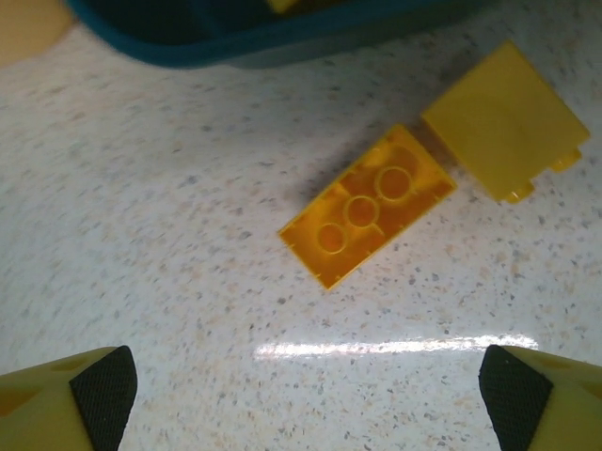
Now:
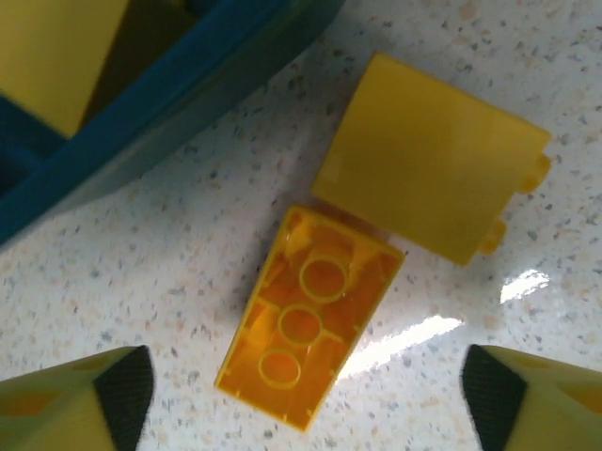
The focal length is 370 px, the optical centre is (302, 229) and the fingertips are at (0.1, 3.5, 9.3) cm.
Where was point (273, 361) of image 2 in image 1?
[327, 231]
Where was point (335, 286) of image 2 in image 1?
[398, 193]
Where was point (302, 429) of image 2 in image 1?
[326, 287]
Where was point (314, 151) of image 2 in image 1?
[418, 100]
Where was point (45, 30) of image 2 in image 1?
out of view
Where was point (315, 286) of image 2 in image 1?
[385, 187]
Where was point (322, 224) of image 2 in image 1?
[410, 145]
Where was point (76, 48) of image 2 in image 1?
out of view
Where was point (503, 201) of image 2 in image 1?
[540, 168]
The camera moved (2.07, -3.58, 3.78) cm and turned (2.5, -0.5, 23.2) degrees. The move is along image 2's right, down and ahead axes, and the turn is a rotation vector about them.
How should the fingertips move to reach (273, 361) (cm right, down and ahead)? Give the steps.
In image 1: (327, 231)
Lens distortion: small
With the camera's turn undone = (327, 231) rotated by (-2.5, 0.5, -23.2) degrees = (332, 236)
Parallax in y = 236 - 361 = -125 px
Pixels from centre = 236 - 229 = 7 px
Depth = (focal length * move down - pixels from centre * move ahead) / parallax = (370 * (-3.58) - 7 * 3.78) / (-125) = (-1324.6 - 26.46) / (-125) = -1351.06 / (-125) = 10.8 cm
Right of the camera = (x - centre x) * depth / focal length = (273 - 302) * 10.8 / 370 = -0.8 cm
Down from the camera = (y - centre y) * depth / focal length = (361 - 229) * 10.8 / 370 = 3.9 cm
Offset = (right, down, depth) - fingertips = (-0.8, 3.9, 10.8) - (0.1, 3.5, 9.3) = (-0.9, 0.4, 1.5) cm
Between the fingers? maybe
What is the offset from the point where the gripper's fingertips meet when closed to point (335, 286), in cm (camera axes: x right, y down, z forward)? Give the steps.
In image 1: (398, 193)
Lens distortion: small
With the camera's turn undone = (398, 193) rotated by (-2.5, 0.5, -23.2) degrees = (382, 173)
Parallax in y = 173 - 286 = -113 px
Pixels from centre = 173 - 229 = -56 px
Depth = (focal length * move down - pixels from centre * move ahead) / parallax = (370 * (-3.58) - (-56) * 3.78) / (-113) = (-1324.6 - (-211.68)) / (-113) = -1112.92 / (-113) = 9.8 cm
Right of the camera = (x - centre x) * depth / focal length = (335 - 302) * 9.8 / 370 = 0.9 cm
Down from the camera = (y - centre y) * depth / focal length = (286 - 229) * 9.8 / 370 = 1.5 cm
Offset = (right, down, depth) - fingertips = (0.9, 1.5, 9.8) - (0.1, 3.5, 9.3) = (0.8, -2.0, 0.5) cm
Between the fingers? maybe
